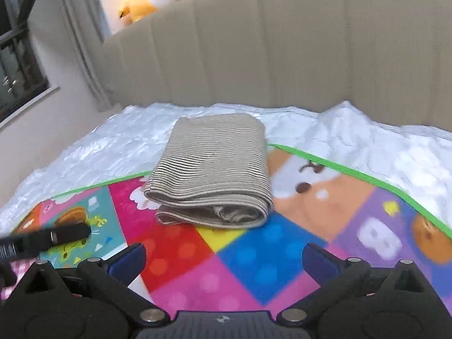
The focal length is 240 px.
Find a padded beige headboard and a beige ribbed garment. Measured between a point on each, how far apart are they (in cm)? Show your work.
Padded beige headboard: pixel (389, 42), depth ~ 30.1 cm
Beige ribbed garment: pixel (210, 177), depth ~ 29.3 cm
Difference across the image ~ 40.4 cm
Depth difference = 30.1 - 29.3 = 0.8 cm
Straight-line distance = sqrt(difference across the image**2 + depth difference**2) = sqrt(40.4**2 + 0.8**2) = 40.4 cm
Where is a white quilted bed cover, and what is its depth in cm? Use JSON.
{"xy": [430, 162], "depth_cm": 30.7}
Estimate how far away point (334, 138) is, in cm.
38.8
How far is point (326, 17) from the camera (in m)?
0.34
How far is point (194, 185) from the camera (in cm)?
28.6
